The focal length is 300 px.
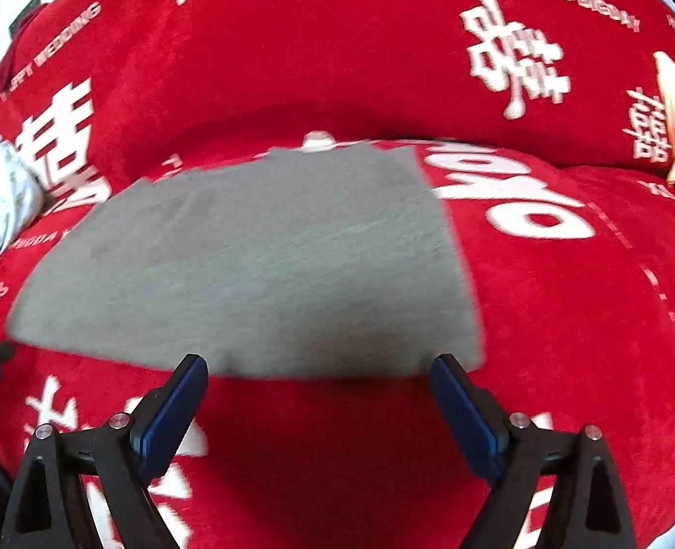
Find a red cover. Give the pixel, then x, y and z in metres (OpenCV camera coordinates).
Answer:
[544,323], at (0.128, 0.029, 0.151)

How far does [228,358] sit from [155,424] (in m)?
0.088

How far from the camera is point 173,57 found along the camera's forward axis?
0.315 m

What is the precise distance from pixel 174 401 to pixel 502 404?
14.3cm

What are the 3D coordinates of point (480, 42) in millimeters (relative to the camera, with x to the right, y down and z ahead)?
(202, -316, 286)

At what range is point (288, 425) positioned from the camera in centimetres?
12.5

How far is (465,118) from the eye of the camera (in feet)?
1.160

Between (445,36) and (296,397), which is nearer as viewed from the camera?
(296,397)

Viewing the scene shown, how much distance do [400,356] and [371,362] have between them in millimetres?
15

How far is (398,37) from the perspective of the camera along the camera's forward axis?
29.5cm

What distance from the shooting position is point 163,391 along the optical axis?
0.079 meters

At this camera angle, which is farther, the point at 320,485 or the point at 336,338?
the point at 336,338

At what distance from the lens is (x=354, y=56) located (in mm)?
311

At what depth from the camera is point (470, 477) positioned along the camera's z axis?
100mm

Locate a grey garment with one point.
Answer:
[247, 260]

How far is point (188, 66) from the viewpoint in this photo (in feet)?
1.053

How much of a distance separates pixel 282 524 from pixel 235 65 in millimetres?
468

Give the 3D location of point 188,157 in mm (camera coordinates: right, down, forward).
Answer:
(-246, -198, 432)
